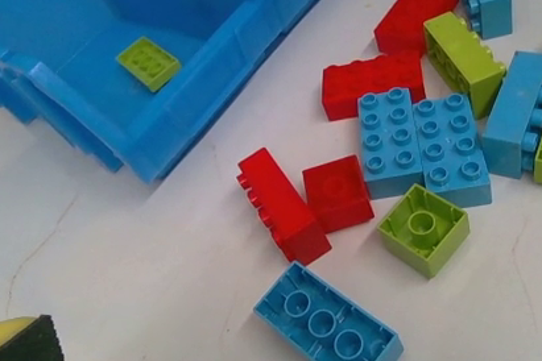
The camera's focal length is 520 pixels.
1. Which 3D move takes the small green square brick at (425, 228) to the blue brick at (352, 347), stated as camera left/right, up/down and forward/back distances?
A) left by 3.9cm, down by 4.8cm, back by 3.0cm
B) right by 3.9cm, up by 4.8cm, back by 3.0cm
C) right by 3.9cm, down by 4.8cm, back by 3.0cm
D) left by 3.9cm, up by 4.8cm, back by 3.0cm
A
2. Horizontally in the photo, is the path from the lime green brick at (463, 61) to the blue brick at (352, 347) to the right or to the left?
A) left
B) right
A
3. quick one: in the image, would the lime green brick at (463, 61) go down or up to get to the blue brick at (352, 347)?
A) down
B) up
A
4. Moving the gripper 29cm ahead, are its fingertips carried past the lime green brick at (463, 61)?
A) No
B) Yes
B
